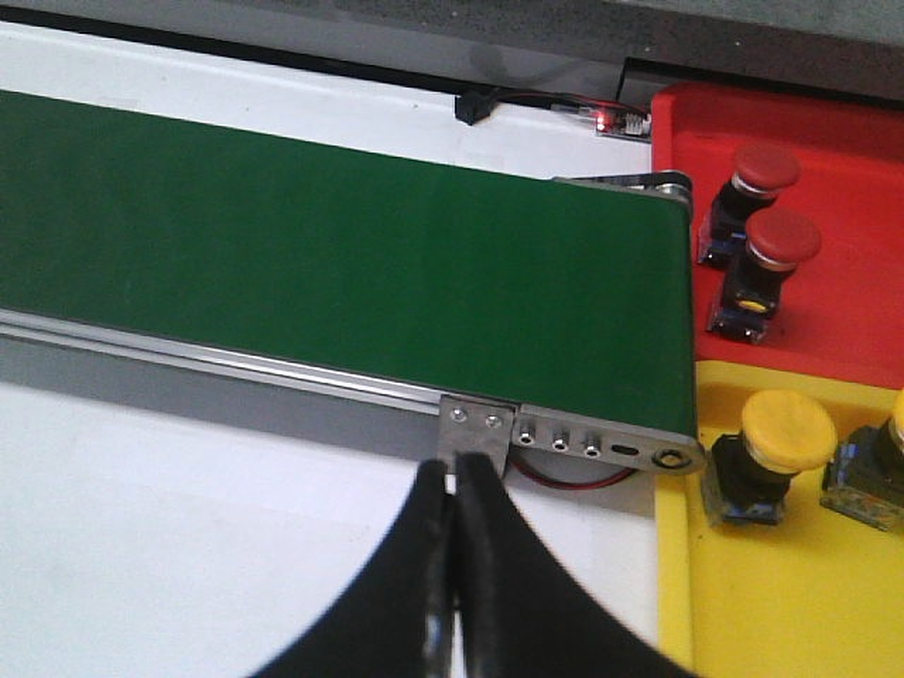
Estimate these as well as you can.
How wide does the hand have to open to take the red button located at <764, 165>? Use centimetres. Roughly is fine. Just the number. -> 3
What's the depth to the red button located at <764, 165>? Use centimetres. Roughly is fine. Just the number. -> 40
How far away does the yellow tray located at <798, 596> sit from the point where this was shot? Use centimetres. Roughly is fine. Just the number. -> 32
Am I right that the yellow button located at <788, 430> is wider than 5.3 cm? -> no
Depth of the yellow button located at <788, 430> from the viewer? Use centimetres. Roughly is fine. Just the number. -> 29
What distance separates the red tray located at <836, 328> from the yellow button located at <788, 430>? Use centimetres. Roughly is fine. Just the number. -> 17
